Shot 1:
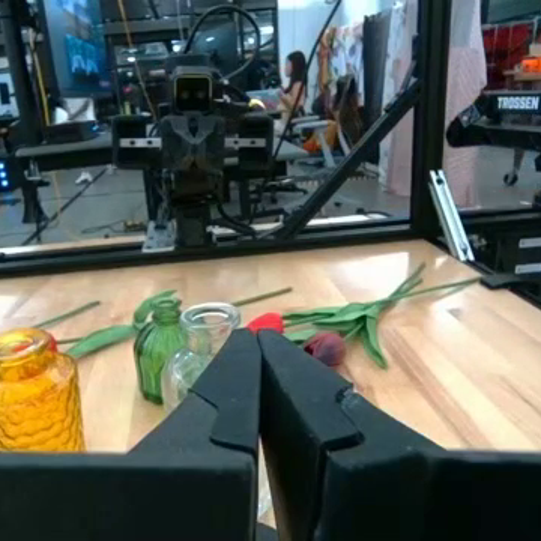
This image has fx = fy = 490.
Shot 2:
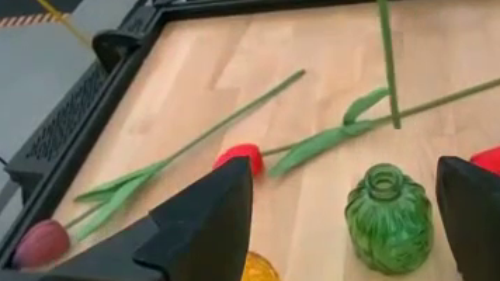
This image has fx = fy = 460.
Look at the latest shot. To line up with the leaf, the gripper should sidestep right.
